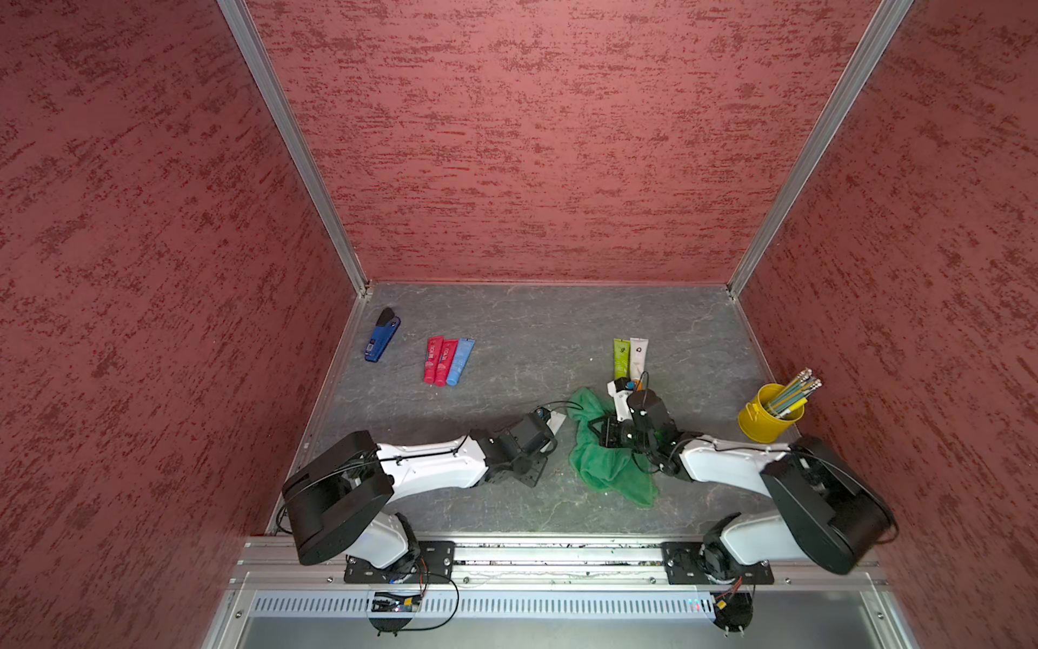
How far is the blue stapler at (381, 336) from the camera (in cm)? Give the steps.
Edges: (369, 360), (393, 313)
Real size ≈ 14.9 cm
Size in the image = sqrt((393 - 369)^2 + (360 - 313)^2) = 53 px
Focal length ≈ 390 px
Distance from the camera = focal length * real size / size in the image = 390 * 14.9 / 53 = 109.6 cm
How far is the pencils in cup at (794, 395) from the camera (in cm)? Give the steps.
Edges: (773, 414), (814, 376)
Real size ≈ 11.6 cm
Size in the image = sqrt((814 - 773)^2 + (414 - 376)^2) = 56 px
Distance from the camera = focal length * real size / size in the image = 390 * 11.6 / 56 = 80.8 cm
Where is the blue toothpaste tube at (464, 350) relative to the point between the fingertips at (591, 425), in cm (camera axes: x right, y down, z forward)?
-32.1, -16.3, 14.6
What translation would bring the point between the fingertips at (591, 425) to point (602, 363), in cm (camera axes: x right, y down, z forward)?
5.2, -12.9, 14.1
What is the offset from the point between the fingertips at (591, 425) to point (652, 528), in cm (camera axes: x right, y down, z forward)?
10.9, 18.2, -11.1
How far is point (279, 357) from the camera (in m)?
0.860
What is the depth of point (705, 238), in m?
1.126
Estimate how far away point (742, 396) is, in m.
0.997
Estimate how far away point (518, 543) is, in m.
0.791
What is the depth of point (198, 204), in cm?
65.7
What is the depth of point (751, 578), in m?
0.736
